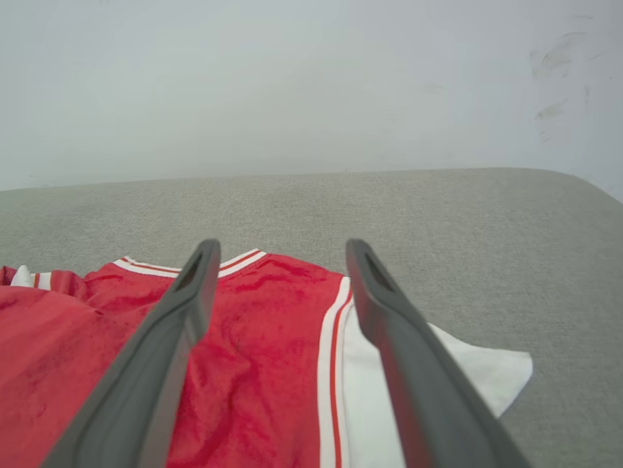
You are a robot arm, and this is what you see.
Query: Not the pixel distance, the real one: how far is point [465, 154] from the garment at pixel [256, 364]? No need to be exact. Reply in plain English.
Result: ~582 millimeters
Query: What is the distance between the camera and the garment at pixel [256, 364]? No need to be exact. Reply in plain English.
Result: Maybe 219 millimeters.
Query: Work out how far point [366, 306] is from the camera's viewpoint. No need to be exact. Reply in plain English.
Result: The camera is 88 millimeters from point [366, 306].
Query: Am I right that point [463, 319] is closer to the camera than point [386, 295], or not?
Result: No.
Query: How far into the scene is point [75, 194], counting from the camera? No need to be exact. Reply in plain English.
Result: It's 472 millimeters away.
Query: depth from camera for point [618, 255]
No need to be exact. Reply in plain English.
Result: Roughly 315 millimeters from the viewpoint.
